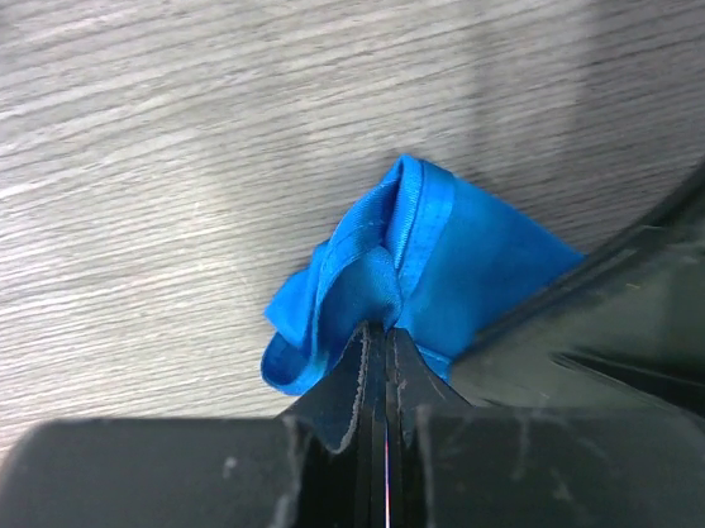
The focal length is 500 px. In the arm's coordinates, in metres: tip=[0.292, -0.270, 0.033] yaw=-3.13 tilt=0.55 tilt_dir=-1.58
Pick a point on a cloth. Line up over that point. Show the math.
Cloth: pixel (428, 256)
Where the gripper would land: (383, 312)
Error right in the image: about 0.013 m
Error up in the image: about 0.025 m
Image right, in the arm's axes = (cos(yaw), sin(yaw)) = (cos(-3.13), sin(-3.13)) = (-1.000, -0.012)
Image up, in the arm's axes = (-sin(yaw), cos(yaw)) = (0.012, -1.000)
Move = error right * image right + error up * image up = 0.013 * (-1.000, -0.012) + 0.025 * (0.012, -1.000) = (-0.013, -0.025) m
Goal = tip + move = (0.292, -0.270) + (-0.013, -0.025) = (0.279, -0.295) m
Distance to move = sqrt((-0.013)^2 + (-0.025)^2) = 0.028 m
Already lined up (within 0.02 m)? 0.028 >= 0.02, so no
